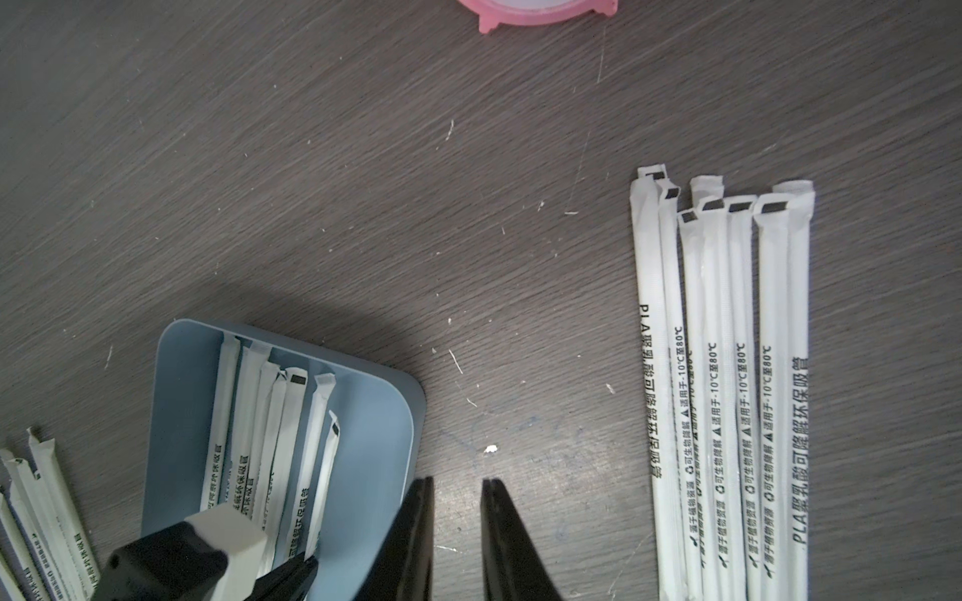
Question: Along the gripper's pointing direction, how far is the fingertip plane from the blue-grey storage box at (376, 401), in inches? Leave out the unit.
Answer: 4.5

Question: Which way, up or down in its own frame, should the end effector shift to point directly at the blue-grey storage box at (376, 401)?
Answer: down

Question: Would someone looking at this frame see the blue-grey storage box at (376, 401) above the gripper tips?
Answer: yes

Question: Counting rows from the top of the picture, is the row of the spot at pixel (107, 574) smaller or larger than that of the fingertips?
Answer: larger

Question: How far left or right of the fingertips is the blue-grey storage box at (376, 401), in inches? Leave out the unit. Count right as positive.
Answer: -2.5

